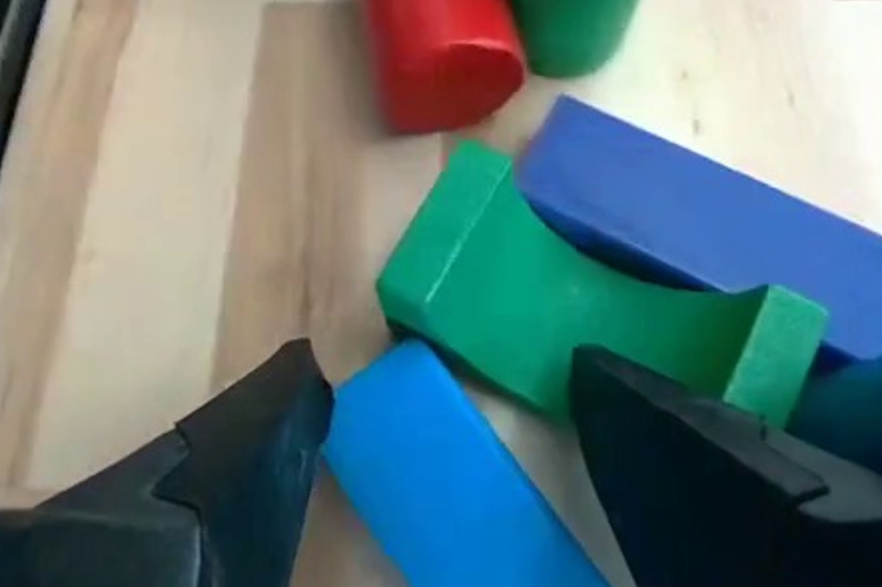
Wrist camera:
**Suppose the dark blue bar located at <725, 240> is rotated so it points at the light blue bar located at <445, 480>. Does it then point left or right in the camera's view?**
Left

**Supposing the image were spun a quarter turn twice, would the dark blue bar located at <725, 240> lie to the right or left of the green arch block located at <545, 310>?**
Left

